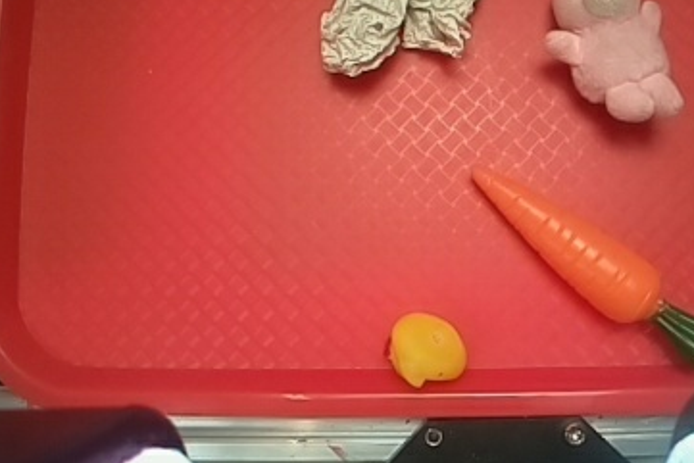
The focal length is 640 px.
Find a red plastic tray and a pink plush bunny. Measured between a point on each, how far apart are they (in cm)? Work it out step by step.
Red plastic tray: at (210, 218), depth ≈ 29.1 cm
Pink plush bunny: at (608, 37), depth ≈ 26.8 cm
Difference in the image plane ≈ 19.2 cm
Depth difference = 29.1 − 26.8 = 2.3 cm
Straight-line distance = √(difference in the image plane² + depth difference²) = √(19.2² + 2.3²) = 19.3 cm
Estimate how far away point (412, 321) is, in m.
0.270
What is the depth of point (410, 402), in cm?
26.7
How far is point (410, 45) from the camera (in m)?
0.287
